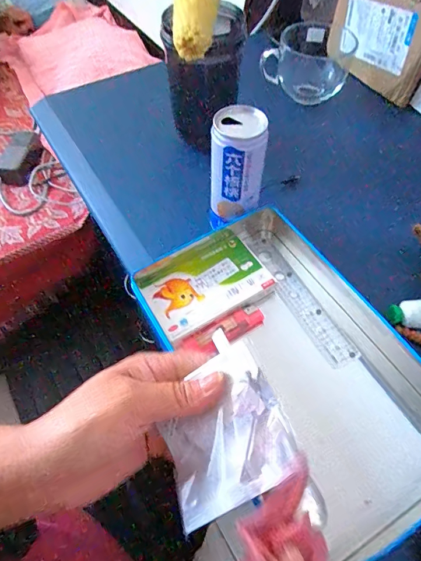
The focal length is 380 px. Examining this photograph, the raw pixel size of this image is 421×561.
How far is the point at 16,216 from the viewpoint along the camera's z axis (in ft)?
2.683

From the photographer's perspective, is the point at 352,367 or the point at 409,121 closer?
the point at 352,367

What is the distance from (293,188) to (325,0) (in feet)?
1.169

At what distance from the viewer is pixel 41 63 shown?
3.894 feet

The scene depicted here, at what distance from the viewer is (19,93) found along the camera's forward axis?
1.116 metres

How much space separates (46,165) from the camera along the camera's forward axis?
0.848 meters

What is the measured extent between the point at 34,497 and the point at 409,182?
0.654 meters

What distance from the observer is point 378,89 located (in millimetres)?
570

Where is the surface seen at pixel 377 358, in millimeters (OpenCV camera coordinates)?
(150, 70, 342)

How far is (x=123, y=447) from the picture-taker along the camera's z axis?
0.663 ft

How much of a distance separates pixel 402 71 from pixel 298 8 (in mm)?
280

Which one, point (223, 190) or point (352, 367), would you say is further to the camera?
point (223, 190)

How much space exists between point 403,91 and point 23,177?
2.547 ft

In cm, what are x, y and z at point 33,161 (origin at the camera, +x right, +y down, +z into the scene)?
(-40.6, -27.3, 87.3)

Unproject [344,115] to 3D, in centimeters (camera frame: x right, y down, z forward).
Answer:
(21.1, -26.0, 59.9)

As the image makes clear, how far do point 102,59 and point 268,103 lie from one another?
0.871m

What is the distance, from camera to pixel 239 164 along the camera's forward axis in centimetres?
34.3

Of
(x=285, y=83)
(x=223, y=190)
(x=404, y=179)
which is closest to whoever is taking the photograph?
(x=223, y=190)

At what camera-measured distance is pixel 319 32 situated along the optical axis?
0.567 meters

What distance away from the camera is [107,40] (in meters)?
1.163

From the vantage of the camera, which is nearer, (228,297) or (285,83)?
(228,297)

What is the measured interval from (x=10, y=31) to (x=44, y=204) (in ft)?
2.750

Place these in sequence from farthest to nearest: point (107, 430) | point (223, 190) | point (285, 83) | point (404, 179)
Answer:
point (404, 179) → point (285, 83) → point (223, 190) → point (107, 430)
